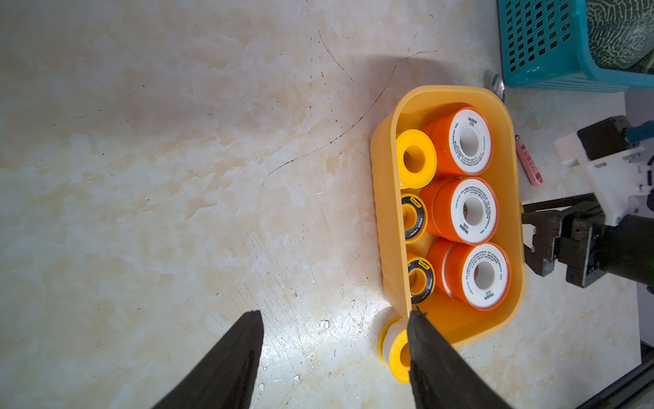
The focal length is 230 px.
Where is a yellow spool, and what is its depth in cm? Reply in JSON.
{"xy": [416, 152], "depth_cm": 24.5}
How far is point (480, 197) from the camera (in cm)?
25.4
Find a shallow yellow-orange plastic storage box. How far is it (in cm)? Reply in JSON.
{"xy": [462, 322], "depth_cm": 25.5}
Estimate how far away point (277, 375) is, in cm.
23.4
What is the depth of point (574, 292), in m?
0.389
